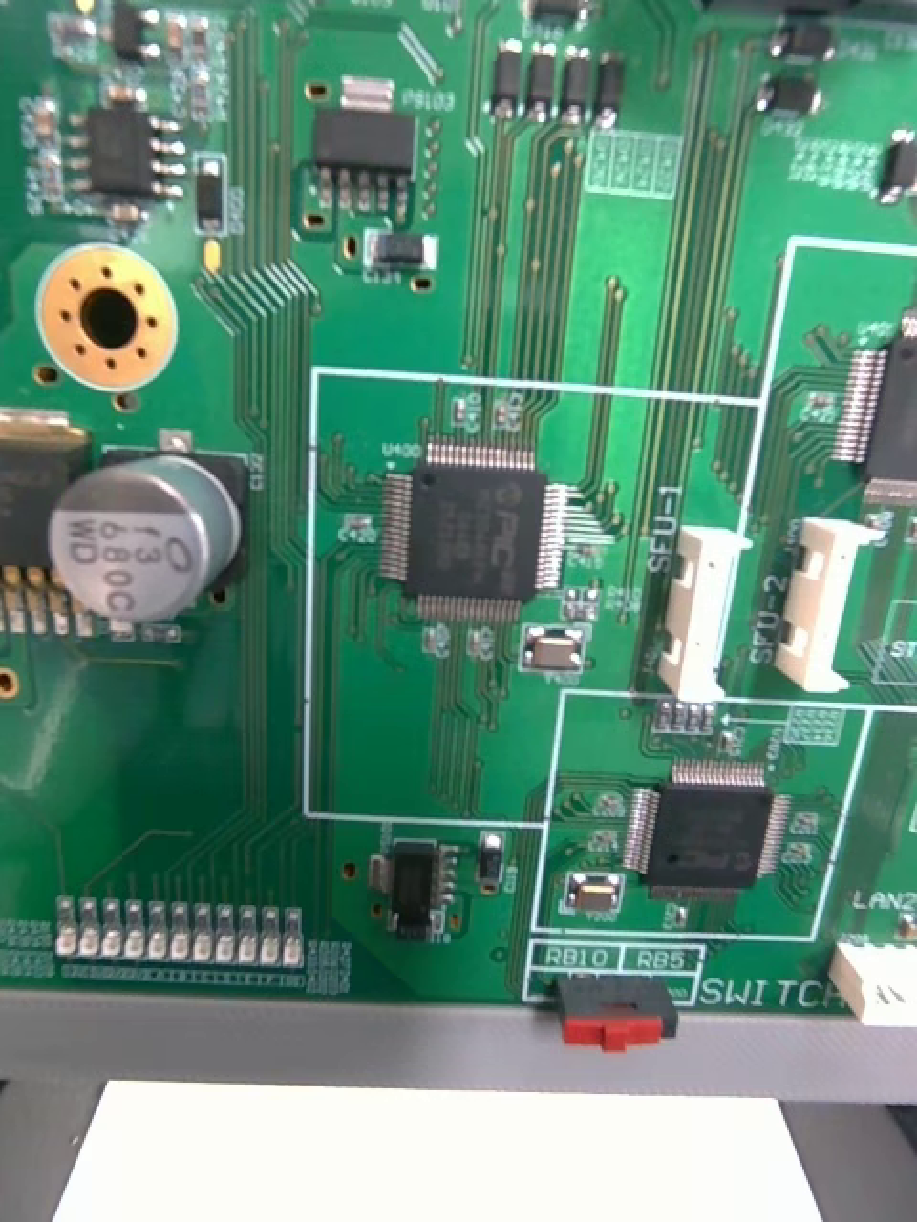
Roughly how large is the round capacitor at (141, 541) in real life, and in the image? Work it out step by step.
Real size ≈ 1.3 cm
Edge pixels: (52, 561), (241, 519)
Size in the image = √((241 - 52)² + (561 - 519)²) = 194 px
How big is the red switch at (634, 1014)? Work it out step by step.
Real size ≈ 1.0 cm
Edge pixels: (558, 1014), (677, 1014)
Size in the image = 677 - 558 = 119 px
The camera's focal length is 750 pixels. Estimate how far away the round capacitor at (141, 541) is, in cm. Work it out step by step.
Depth = focal length · real size / size in the image = 750 · 1.3 / 194 = 5.0 cm
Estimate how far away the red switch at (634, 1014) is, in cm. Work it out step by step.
Depth = focal length · real size / size in the image = 750 · 1.0 / 119 = 6.3 cm
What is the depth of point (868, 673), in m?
0.060
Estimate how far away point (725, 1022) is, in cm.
7.1
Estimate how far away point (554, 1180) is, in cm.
26.0
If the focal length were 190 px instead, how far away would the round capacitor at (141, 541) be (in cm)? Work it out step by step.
Depth = focal length · real size / size in the image = 190 · 1.3 / 194 = 1.3 cm
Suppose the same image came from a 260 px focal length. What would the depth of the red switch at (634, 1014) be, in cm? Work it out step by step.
Depth = focal length · real size / size in the image = 260 · 1.0 / 119 = 2.2 cm
